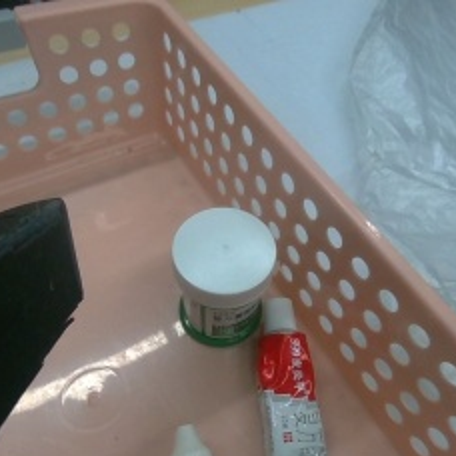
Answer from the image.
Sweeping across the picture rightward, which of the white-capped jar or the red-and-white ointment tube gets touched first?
The white-capped jar

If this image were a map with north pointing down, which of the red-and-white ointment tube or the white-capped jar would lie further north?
The red-and-white ointment tube

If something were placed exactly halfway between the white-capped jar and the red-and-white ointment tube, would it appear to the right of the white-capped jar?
Yes

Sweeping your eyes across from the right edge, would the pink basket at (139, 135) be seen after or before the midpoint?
After

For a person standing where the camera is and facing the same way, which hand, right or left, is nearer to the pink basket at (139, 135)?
Left

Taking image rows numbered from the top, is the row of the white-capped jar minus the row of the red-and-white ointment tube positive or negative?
Negative

